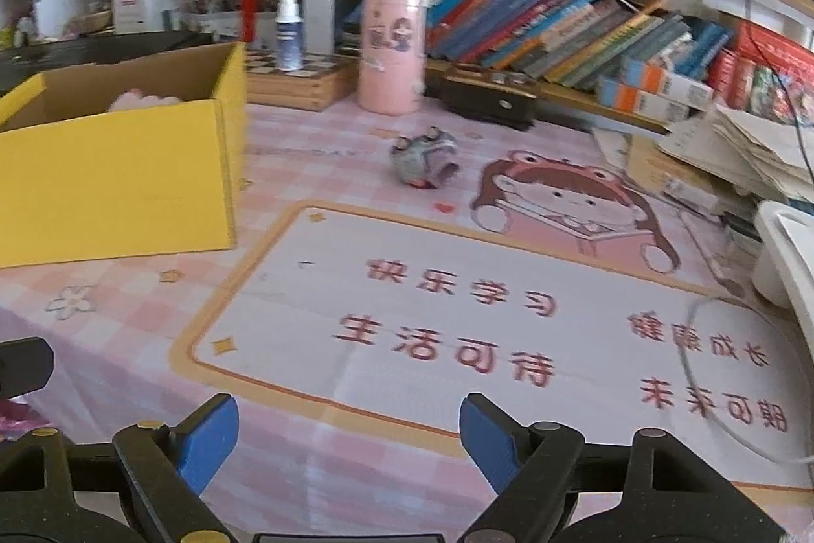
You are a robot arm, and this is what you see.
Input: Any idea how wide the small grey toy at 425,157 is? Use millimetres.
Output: ~63 mm
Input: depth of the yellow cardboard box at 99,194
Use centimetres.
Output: ~30.8 cm
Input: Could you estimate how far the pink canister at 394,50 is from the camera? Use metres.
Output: ~0.544 m
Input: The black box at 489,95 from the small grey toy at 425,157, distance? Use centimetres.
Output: ~24.0 cm
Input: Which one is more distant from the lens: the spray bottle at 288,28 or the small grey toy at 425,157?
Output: the spray bottle
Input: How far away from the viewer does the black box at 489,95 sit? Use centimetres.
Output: ~57.7 cm
